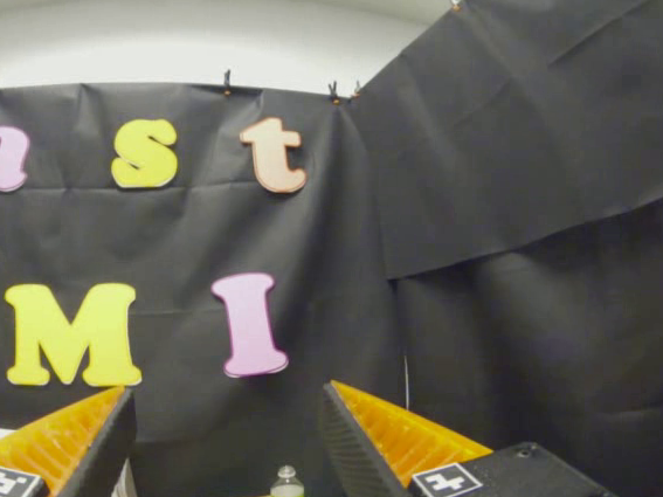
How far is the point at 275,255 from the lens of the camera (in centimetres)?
96.8

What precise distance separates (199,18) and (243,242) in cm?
134.5

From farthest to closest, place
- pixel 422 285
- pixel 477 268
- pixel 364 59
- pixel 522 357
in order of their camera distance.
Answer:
pixel 364 59
pixel 422 285
pixel 477 268
pixel 522 357

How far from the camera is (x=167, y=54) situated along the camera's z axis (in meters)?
1.23

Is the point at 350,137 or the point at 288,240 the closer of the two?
the point at 288,240

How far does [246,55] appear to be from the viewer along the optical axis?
1437 mm

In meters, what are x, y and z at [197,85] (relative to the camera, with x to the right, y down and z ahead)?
(-0.396, -0.596, 1.032)

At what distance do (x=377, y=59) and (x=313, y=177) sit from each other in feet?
4.44

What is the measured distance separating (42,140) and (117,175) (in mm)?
275

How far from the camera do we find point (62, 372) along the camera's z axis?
0.68 meters

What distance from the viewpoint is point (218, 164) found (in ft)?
3.23

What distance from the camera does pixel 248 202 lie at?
0.98 meters

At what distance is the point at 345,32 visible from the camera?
1885mm

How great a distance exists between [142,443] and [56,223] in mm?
681

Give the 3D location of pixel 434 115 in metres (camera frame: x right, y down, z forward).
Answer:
(0.302, -0.394, 0.932)

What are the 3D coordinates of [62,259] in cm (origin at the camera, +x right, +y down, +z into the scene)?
(-65.6, 3.4, 74.6)

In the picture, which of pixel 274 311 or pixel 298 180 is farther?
pixel 298 180

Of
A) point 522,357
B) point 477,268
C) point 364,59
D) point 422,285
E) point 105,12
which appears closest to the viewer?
point 522,357

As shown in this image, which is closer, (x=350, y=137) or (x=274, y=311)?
(x=274, y=311)

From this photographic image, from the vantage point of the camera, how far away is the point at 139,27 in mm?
1231

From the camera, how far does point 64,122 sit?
80.9 centimetres

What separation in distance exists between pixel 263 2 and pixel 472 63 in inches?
57.58

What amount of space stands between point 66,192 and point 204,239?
1.332 ft
